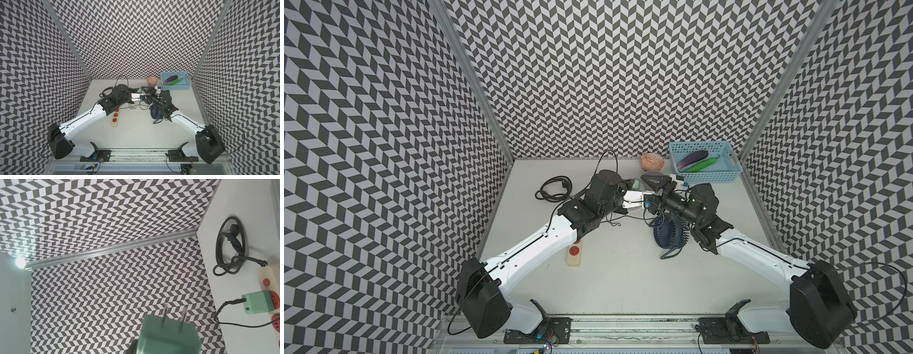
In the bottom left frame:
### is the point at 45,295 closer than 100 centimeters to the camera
yes

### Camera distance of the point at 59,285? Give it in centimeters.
That's 74.5 centimeters.

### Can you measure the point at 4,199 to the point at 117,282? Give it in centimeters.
They're about 48.2 centimeters apart.

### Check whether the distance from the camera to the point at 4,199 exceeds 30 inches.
no

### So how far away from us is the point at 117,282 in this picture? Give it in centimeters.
Maybe 73.1 centimeters.

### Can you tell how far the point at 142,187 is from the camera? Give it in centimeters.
It's 51.7 centimeters away.

